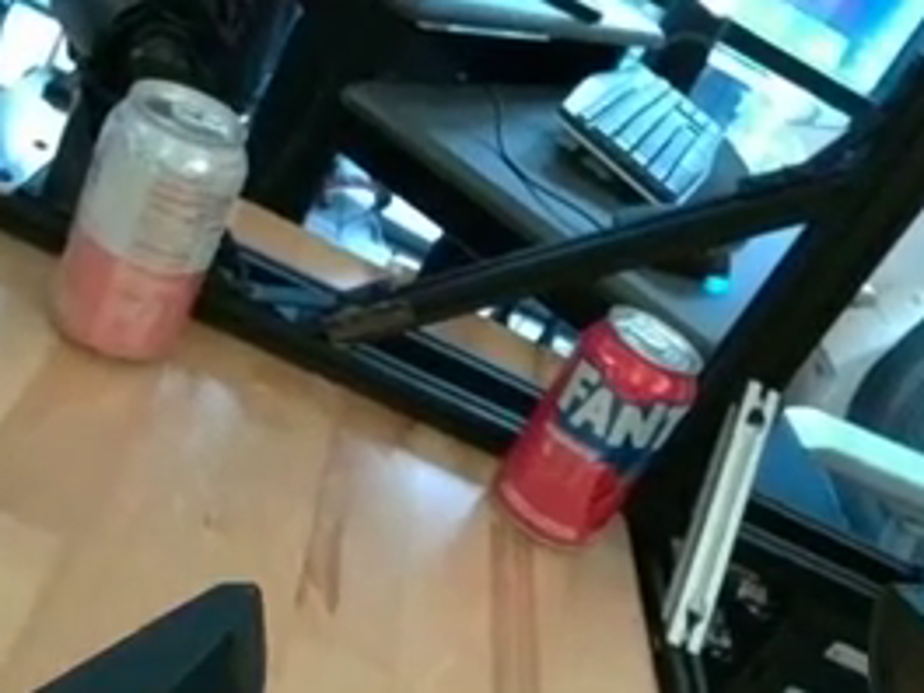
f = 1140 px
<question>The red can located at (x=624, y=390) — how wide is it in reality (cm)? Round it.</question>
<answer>6 cm.</answer>
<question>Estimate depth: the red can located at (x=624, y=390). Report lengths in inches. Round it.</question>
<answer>22 in.</answer>
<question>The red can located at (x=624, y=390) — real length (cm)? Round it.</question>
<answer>13 cm.</answer>
